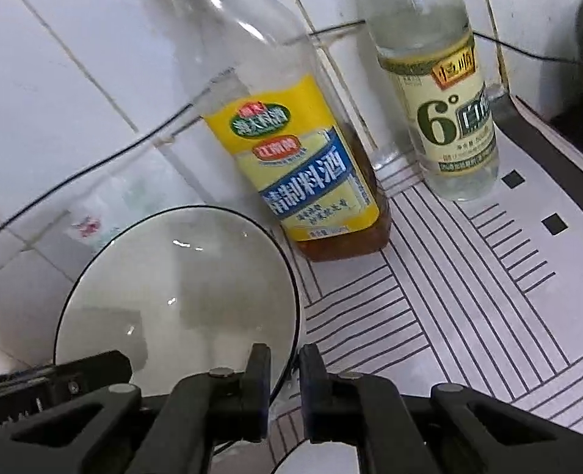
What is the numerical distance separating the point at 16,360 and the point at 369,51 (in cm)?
50.1

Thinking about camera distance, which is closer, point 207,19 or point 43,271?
point 207,19

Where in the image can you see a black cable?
[0,228]

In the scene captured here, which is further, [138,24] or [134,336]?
[138,24]

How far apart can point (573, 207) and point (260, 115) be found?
0.222 meters

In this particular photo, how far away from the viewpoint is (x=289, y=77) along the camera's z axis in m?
0.243

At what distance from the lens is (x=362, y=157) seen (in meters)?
0.310

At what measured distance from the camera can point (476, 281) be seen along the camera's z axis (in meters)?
0.278

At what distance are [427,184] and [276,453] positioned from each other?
23.0cm

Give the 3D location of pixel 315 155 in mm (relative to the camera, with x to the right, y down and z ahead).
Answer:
(15, -50, 271)

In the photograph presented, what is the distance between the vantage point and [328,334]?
0.305 m

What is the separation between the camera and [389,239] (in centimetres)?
33.1

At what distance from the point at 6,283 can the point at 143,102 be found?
233 millimetres

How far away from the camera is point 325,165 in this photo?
0.908 feet

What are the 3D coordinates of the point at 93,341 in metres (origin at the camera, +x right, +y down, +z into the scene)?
(-0.092, 0.049, 0.192)

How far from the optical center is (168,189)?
324 millimetres

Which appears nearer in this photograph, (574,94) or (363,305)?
(363,305)

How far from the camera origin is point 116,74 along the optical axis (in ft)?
0.976
